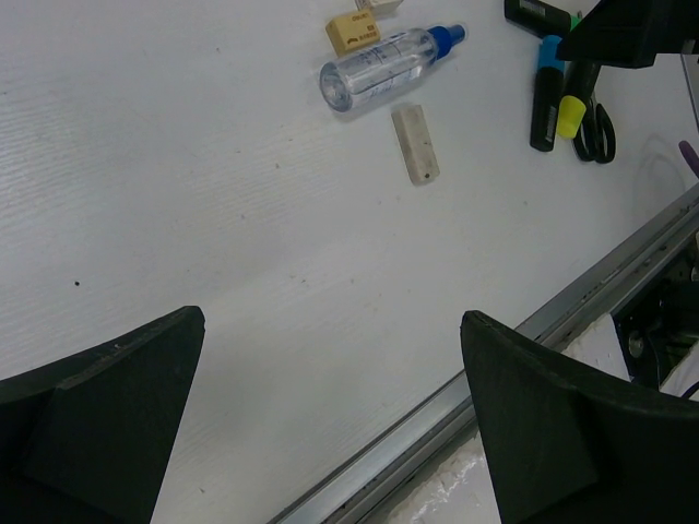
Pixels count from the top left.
Work out whether point (298, 424) or point (623, 233) is the more distant one. point (623, 233)
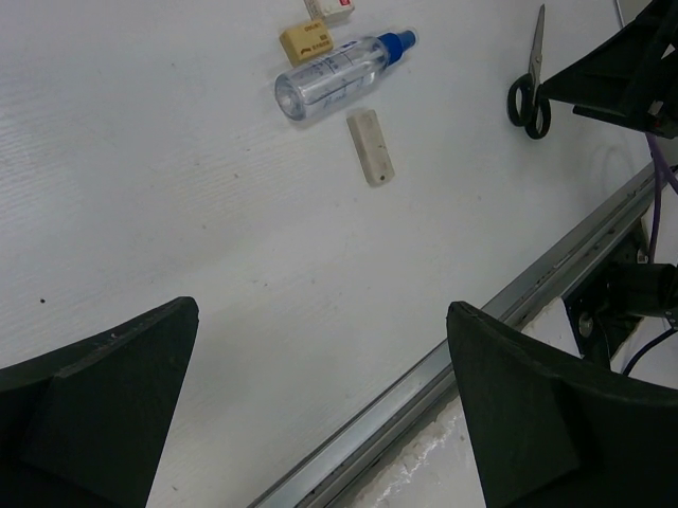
Work out whether point (523, 312) or point (69, 267) is the more distant one. point (523, 312)
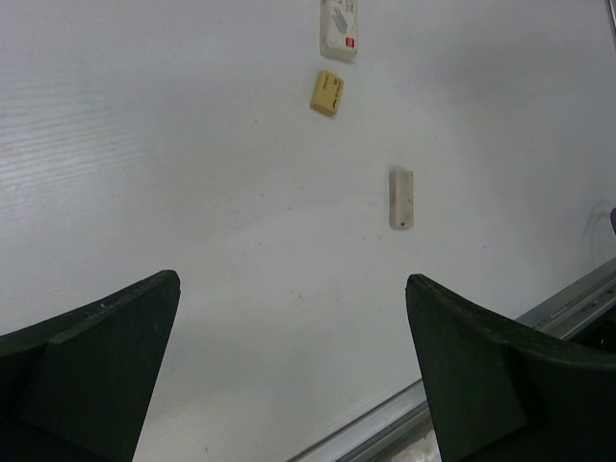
Work out whether point (166, 74) or point (39, 186) is the more distant one. point (166, 74)
